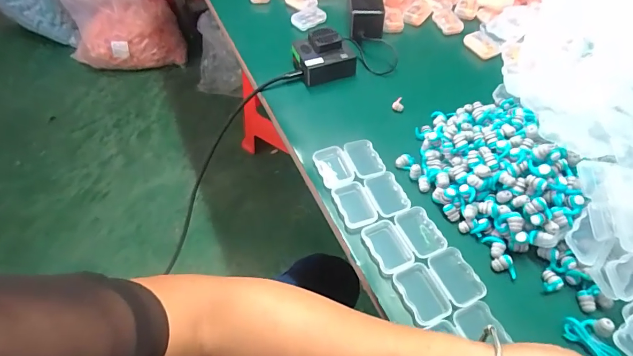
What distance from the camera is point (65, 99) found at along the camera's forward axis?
5.882 feet

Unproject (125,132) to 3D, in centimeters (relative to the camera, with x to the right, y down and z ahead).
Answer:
(-75.6, -18.3, 155.4)

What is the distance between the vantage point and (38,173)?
4.831 ft

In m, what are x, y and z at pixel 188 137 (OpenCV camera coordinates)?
(-0.511, -0.162, 1.559)

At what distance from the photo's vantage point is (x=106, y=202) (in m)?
1.376

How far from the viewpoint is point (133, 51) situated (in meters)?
1.764

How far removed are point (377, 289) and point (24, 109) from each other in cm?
206.7

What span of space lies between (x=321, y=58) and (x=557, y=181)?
1.093ft

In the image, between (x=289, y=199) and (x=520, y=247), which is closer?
(x=520, y=247)

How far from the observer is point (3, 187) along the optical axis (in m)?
1.447

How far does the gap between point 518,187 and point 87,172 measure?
1.502 meters

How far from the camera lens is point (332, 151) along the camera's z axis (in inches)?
18.10

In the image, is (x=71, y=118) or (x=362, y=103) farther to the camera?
(x=71, y=118)

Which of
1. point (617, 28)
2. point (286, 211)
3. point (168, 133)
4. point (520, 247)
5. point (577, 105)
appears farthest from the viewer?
point (168, 133)

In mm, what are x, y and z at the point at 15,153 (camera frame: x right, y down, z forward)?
(-1203, -98, 1595)

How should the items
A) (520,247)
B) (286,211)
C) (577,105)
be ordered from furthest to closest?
1. (286,211)
2. (577,105)
3. (520,247)

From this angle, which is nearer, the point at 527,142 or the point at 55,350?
the point at 55,350

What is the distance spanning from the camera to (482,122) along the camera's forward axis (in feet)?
1.485

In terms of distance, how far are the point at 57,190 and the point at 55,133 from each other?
0.332 meters

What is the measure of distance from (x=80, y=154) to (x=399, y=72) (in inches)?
55.09

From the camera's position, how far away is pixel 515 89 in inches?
20.11

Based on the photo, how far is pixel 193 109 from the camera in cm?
163.6

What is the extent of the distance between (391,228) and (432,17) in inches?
16.44
